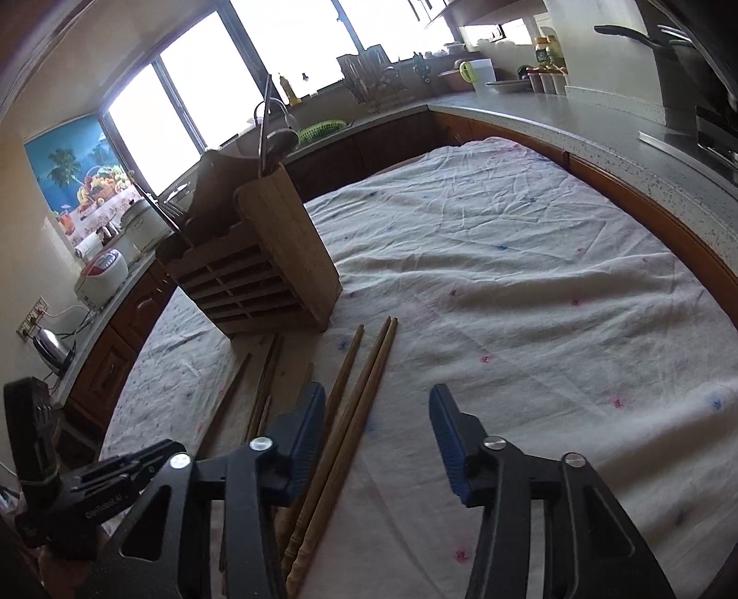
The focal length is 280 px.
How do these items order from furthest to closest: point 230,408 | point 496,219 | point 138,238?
point 138,238, point 496,219, point 230,408

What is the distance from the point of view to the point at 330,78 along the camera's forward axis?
4.231 feet

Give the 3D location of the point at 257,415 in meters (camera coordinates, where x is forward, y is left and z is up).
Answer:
(0.201, 0.092, -0.079)

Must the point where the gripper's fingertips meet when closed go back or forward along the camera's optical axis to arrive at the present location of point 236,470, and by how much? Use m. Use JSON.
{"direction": "back", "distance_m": 0.067}

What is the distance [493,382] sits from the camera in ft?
0.509

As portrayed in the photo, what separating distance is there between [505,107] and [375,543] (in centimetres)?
77.5

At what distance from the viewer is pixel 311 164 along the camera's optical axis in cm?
112.0

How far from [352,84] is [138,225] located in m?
1.399

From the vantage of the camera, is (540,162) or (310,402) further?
(540,162)

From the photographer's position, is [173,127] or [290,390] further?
[173,127]

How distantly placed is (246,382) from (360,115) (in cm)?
166.8

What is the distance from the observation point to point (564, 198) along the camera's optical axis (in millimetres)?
247

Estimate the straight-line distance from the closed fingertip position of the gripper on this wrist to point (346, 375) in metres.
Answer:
0.074

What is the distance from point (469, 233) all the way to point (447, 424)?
22.3 centimetres

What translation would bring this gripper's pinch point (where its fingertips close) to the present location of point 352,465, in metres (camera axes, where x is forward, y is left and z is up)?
(0.023, 0.014, -0.052)

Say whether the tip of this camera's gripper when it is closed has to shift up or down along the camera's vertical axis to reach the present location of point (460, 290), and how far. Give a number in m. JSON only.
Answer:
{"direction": "up", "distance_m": 0.056}

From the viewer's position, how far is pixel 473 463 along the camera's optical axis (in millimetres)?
71

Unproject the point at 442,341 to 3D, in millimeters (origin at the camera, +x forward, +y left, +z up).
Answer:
(191, -47, -17)

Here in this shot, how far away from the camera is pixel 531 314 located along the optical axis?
0.174m

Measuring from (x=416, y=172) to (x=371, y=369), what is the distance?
373 mm

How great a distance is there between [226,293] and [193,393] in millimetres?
123

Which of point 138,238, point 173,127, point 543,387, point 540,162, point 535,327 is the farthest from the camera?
point 173,127

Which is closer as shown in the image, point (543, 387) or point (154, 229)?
point (543, 387)

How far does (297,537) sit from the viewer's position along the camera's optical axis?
12.4 cm

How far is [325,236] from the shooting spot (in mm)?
380

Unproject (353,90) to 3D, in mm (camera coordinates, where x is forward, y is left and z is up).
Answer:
(1143, 110, 1189)

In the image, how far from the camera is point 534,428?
0.412ft
